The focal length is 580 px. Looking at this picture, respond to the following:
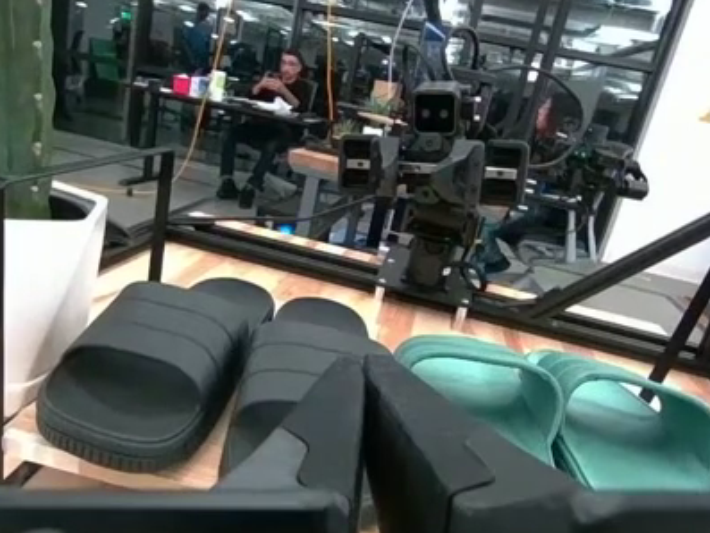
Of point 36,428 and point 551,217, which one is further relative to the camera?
point 551,217

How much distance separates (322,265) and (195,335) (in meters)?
0.49

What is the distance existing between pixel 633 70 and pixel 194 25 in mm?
3815

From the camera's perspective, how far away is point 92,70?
5346mm

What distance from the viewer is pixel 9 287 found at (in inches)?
13.39

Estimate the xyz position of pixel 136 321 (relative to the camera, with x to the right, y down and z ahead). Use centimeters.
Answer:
(-13.2, 3.3, 34.1)

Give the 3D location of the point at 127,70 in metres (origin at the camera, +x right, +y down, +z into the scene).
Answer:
(-2.127, -1.828, 5.287)

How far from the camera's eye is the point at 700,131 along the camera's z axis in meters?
4.98

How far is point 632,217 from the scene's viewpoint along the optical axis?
17.063 feet

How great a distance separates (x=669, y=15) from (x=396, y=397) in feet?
19.16

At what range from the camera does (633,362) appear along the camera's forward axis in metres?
0.75

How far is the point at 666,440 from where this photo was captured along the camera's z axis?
404 mm

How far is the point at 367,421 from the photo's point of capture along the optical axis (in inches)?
3.42

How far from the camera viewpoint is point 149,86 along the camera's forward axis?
523.6 centimetres

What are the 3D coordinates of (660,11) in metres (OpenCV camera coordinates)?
(2.476, -2.072, 4.912)

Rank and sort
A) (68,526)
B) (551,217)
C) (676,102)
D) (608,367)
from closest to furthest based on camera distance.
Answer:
(68,526), (608,367), (551,217), (676,102)

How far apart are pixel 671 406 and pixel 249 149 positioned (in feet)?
17.32

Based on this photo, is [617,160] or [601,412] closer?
[601,412]

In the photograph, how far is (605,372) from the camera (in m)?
0.39

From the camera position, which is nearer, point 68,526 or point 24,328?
point 68,526

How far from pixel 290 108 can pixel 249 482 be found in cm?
534.6

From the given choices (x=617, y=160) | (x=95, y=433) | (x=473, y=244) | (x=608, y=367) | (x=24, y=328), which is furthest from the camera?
(x=617, y=160)

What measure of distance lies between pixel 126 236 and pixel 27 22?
40.2 centimetres
